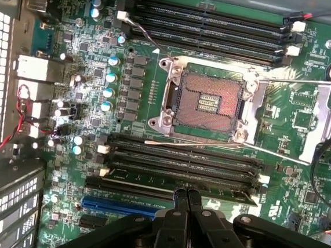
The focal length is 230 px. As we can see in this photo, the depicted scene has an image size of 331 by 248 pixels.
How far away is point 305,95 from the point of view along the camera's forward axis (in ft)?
0.69

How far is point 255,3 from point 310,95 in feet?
0.32

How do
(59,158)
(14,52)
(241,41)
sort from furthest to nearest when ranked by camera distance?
(59,158) → (241,41) → (14,52)

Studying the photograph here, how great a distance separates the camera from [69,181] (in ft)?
0.74

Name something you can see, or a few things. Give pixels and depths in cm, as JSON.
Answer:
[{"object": "ram", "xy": [159, 179], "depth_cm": 20.8}, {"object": "socket", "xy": [208, 101], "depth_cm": 21.3}]

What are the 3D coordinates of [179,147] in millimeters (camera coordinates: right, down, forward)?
(13, 22, 215)

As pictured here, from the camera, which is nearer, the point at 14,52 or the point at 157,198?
the point at 14,52

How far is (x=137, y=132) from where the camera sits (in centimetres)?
21.9

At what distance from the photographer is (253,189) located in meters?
0.21

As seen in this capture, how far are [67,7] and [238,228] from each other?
0.733 feet

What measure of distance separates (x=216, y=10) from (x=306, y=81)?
0.10m

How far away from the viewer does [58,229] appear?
23.1cm

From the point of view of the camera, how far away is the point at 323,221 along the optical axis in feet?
0.73

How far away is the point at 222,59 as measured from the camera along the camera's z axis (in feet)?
0.69

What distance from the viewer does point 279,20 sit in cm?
20.1

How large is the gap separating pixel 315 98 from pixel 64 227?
278mm

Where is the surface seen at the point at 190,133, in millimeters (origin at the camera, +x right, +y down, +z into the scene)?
(24, 9, 217)

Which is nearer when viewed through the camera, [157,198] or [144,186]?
[144,186]
